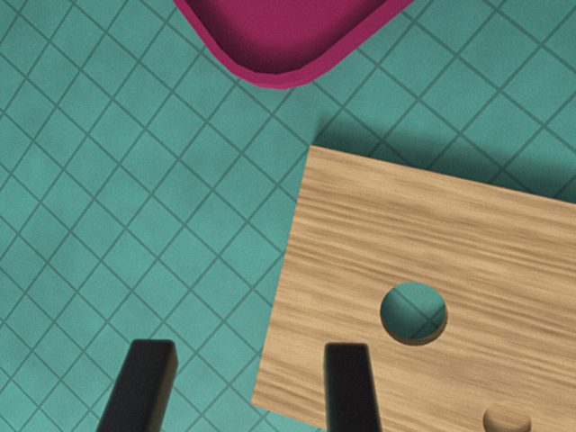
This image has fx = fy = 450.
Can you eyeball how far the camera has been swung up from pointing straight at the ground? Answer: approx. 14 degrees
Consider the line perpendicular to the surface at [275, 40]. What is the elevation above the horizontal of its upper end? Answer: approx. 90 degrees
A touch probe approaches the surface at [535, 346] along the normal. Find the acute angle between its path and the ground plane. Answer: approx. 90 degrees
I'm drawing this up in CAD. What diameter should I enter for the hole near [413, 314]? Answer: approx. 0.03 m
